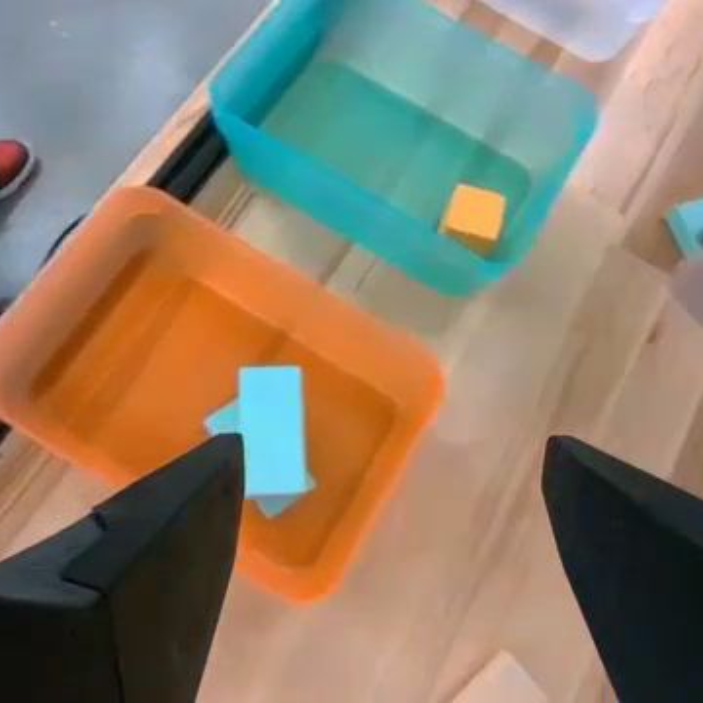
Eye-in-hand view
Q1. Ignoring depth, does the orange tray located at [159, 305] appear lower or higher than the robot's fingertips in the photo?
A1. In the photo, the orange tray located at [159, 305] appears higher than the robot's fingertips.

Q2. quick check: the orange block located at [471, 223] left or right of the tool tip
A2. That's right.

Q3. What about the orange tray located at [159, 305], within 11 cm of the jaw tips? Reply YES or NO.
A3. NO.

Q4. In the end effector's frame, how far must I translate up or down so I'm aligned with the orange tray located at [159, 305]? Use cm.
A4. Shift 3.8 cm down.

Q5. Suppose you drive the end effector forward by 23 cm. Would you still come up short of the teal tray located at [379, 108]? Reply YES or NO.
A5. YES.

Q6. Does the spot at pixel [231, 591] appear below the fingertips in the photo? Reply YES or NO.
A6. YES.

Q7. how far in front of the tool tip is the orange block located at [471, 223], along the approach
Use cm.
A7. It's 26.3 cm.

